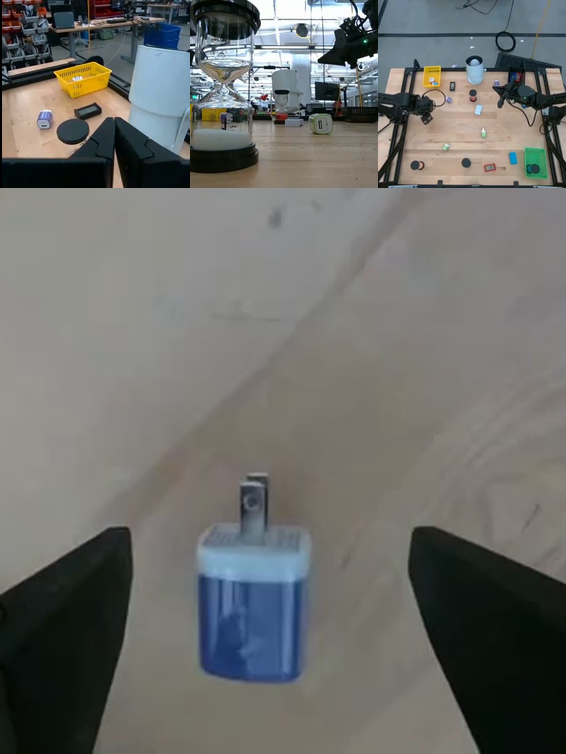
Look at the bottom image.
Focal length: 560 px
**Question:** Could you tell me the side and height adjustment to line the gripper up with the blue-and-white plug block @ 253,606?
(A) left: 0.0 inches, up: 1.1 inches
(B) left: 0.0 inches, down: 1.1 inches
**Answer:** (B) left: 0.0 inches, down: 1.1 inches

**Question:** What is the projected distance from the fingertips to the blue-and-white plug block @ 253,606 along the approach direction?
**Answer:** 0.7 inches

